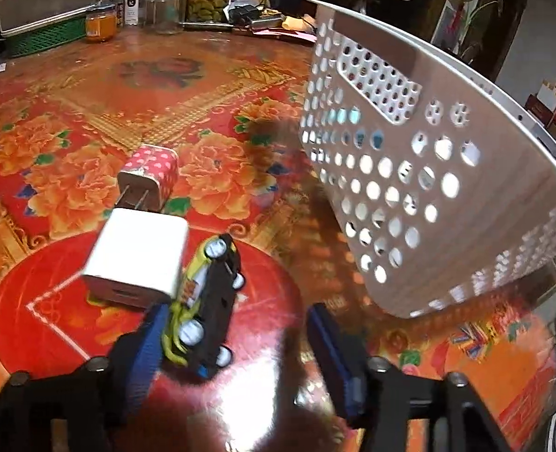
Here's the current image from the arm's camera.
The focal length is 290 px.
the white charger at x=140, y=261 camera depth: 10.9 cm
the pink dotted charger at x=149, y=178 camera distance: 14.4 cm
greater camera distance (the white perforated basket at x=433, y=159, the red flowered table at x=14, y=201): the red flowered table
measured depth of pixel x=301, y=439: 10.7 cm
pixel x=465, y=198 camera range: 8.2 cm
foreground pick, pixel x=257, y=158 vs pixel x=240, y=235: pixel x=240, y=235
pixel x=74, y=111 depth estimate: 22.4 cm
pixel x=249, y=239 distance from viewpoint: 17.3 cm
